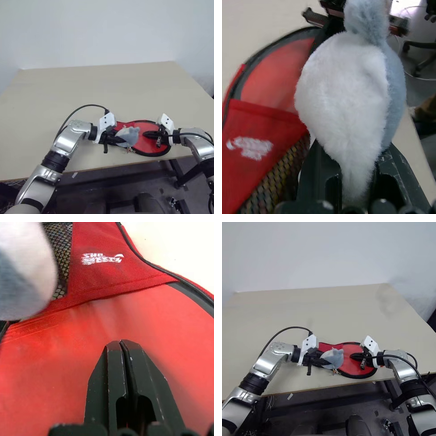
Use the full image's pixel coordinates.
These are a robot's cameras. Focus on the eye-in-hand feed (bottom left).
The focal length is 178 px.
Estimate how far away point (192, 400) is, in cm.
8.3
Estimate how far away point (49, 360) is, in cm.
10.1
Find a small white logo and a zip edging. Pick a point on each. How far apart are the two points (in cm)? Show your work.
Small white logo: pixel (102, 258), depth ≈ 13.6 cm
Zip edging: pixel (208, 304), depth ≈ 11.5 cm
Gap across the image ≈ 7.9 cm
Depth gap = 13.6 − 11.5 = 2.1 cm
Total distance = √(gap across the image² + depth gap²) = √(7.9² + 2.1²) = 8.2 cm
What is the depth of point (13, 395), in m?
0.092
